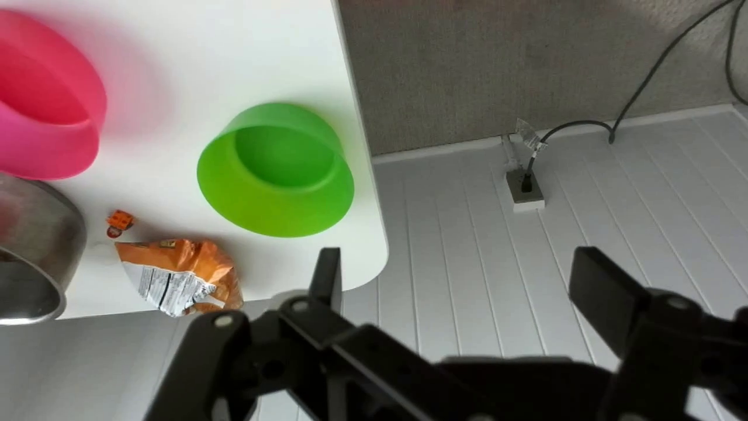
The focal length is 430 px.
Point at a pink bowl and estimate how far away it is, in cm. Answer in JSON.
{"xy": [44, 97], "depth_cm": 31.6}
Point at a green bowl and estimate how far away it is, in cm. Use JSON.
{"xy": [283, 170], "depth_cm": 37.7}
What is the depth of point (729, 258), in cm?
93.0
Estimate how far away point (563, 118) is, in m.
1.245
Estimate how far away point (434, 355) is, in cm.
90.5
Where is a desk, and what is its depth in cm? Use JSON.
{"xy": [263, 53], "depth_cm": 29.9}
